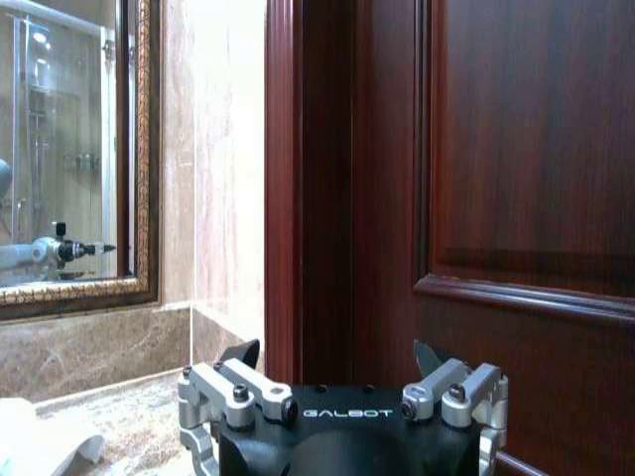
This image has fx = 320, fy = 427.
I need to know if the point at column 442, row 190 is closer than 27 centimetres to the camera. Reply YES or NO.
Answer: NO.
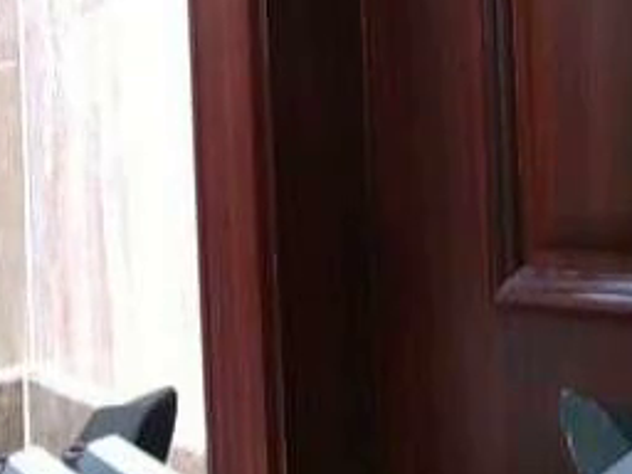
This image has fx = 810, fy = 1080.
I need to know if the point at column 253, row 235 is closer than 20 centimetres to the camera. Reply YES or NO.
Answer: NO.
